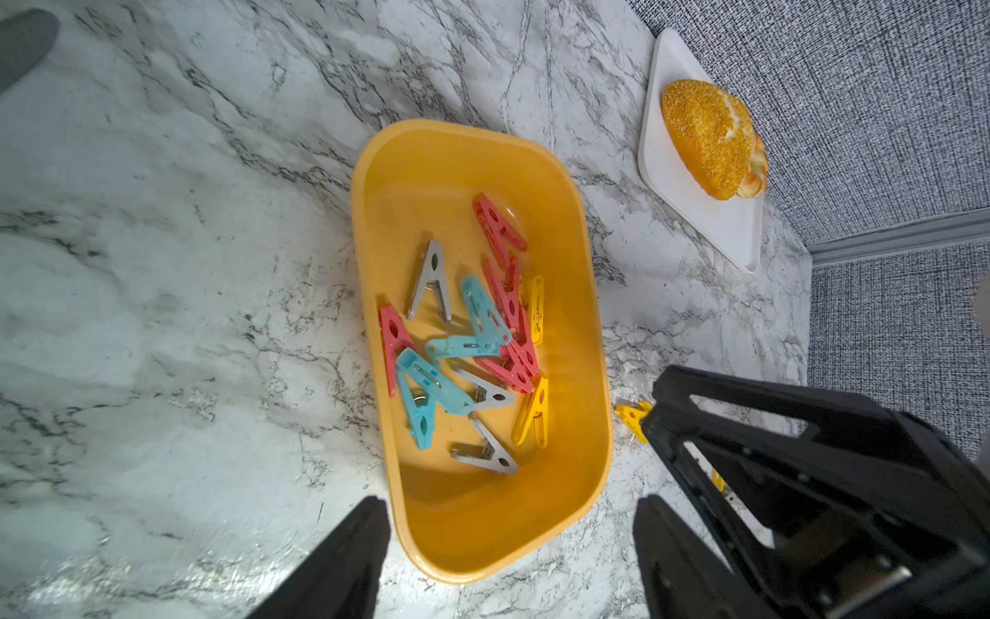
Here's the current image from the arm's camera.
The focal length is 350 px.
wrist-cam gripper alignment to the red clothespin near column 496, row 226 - 0.005 m left / 0.022 m up
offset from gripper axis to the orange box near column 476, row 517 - 0.019 m left / 0.134 m down
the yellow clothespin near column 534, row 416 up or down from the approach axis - down
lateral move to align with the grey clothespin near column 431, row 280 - 0.051 m left
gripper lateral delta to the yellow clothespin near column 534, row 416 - 0.026 m right
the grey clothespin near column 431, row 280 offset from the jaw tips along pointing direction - 0.166 m
